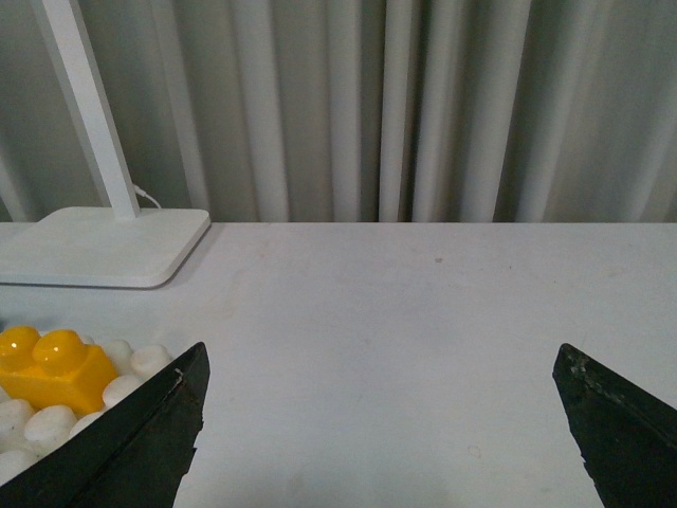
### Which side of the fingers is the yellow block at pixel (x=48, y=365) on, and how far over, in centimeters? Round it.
left 19 cm

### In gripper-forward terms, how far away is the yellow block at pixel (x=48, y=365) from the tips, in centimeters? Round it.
about 11 cm

